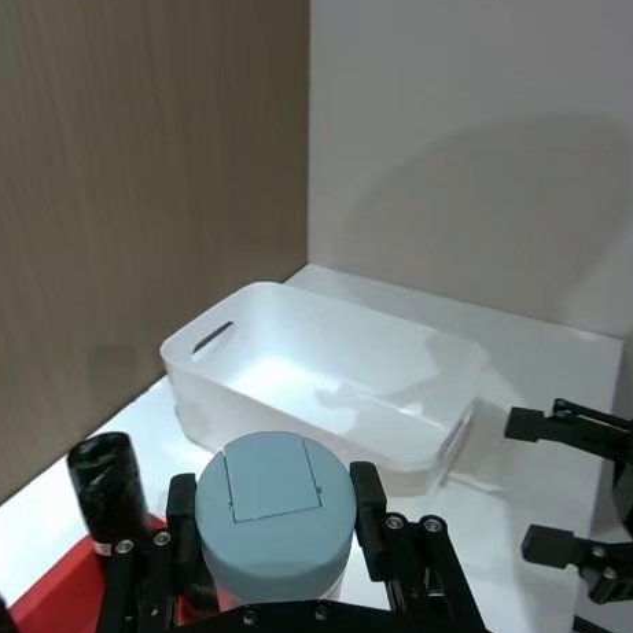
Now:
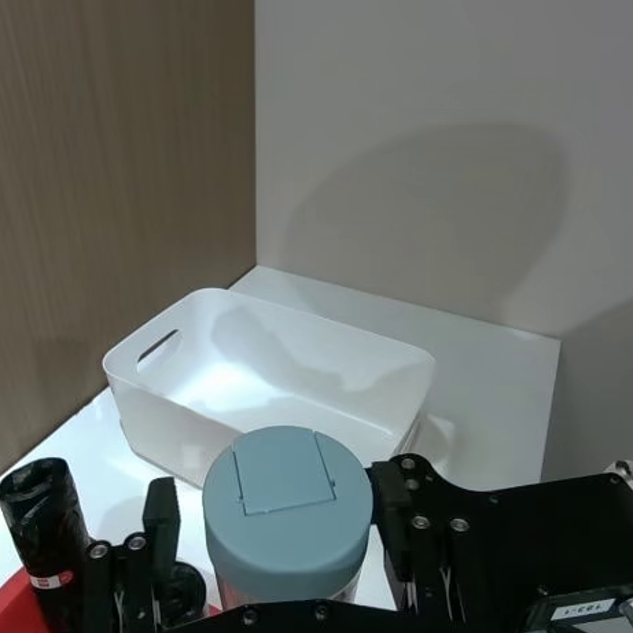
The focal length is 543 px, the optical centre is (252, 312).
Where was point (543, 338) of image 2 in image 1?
[604, 338]
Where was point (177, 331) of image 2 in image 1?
[232, 323]
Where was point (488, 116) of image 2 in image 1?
[548, 110]
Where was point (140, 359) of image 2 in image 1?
[196, 348]
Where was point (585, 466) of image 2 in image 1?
out of view
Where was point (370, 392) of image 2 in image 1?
[421, 386]
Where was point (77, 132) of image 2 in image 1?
[141, 130]
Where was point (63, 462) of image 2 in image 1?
[126, 436]
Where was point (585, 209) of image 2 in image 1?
out of view
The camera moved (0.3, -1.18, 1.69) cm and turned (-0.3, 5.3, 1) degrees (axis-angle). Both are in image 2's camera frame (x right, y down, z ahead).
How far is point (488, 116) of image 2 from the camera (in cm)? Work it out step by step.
Same point in image 1: (548, 110)
Lens distortion: small
Without the rotation = (548, 110) rotated by (0.3, -5.3, -1) degrees = (483, 111)
Shift in x = 483 - 488 = -5 px, too small to triangulate
Estimated depth ≈ 67.3 cm
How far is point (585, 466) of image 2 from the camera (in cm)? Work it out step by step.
Same point in image 1: out of view, so can't triangulate
Estimated depth ≈ 82.5 cm
